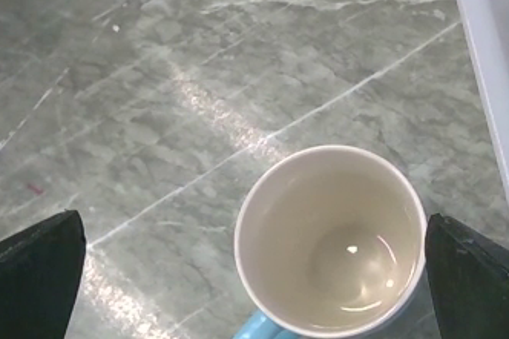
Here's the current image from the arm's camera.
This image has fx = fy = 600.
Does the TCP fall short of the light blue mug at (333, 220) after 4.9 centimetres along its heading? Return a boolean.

True

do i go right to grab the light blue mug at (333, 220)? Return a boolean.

True

